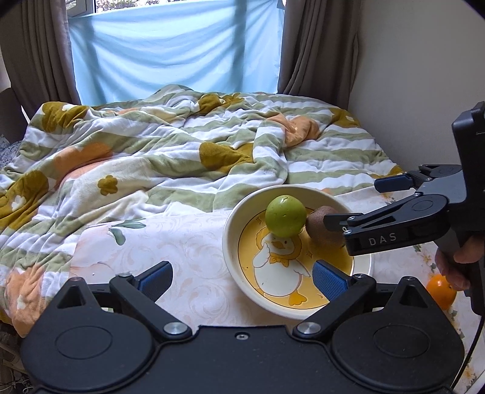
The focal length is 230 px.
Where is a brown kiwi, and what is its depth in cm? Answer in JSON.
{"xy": [320, 235], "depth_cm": 27.1}
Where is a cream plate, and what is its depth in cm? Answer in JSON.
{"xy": [270, 267], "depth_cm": 26.8}
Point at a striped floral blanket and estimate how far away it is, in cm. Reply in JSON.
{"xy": [177, 151], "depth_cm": 65.4}
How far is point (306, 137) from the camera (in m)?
0.81
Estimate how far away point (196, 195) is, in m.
0.59
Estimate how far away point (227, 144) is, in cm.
76.6
